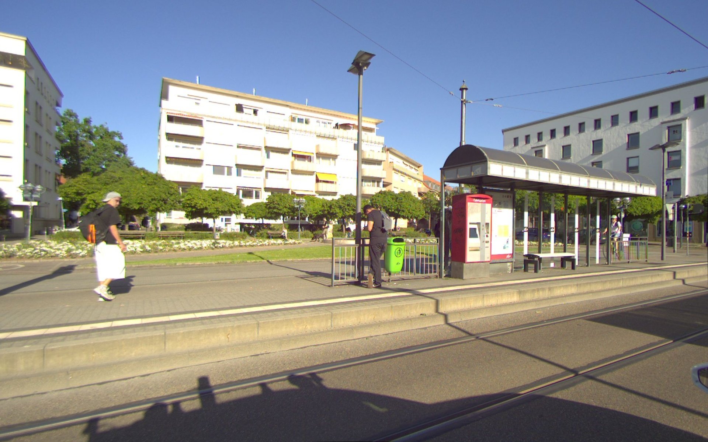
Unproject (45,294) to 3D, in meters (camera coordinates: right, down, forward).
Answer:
(-5.30, 1.16, 6.18)

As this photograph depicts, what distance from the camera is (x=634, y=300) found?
7549 millimetres

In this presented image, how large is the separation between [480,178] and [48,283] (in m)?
10.2

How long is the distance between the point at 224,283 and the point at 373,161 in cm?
5438

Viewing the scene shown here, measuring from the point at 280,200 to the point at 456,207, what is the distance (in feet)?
94.8

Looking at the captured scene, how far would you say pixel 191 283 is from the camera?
747 centimetres

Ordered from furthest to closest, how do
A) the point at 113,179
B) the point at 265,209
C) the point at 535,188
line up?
the point at 265,209 > the point at 113,179 > the point at 535,188

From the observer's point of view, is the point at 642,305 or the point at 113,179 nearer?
the point at 642,305

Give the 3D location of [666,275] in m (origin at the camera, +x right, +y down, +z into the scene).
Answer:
(8.88, 1.43, 10.40)

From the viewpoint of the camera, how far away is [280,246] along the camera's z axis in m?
19.2

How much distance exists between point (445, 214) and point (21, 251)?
15.3 meters

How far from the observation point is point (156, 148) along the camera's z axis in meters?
53.2

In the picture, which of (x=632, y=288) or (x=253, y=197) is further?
(x=253, y=197)

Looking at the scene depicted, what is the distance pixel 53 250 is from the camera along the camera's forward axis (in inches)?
540

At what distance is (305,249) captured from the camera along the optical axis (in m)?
18.2

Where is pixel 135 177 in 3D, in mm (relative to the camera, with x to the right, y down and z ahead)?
(-18087, -3624, 29749)

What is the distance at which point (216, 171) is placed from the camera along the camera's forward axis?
173ft

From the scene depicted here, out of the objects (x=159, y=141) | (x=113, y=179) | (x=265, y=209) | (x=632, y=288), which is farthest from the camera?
(x=159, y=141)

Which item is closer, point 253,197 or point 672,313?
point 672,313

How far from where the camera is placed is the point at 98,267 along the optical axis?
5.69 m

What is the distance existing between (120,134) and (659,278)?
262ft

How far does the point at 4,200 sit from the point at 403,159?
213ft

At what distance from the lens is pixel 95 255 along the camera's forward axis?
5.65 m
